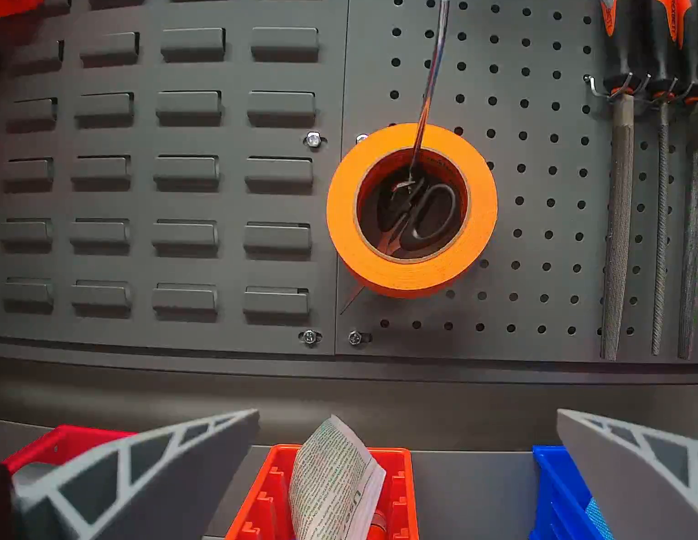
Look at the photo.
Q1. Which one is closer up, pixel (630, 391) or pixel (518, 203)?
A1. pixel (518, 203)

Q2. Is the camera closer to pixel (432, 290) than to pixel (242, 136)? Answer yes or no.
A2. yes

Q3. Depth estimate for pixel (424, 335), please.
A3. 34.6 centimeters

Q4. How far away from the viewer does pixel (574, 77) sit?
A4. 32.6 centimeters

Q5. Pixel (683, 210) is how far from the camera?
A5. 32.0 centimeters

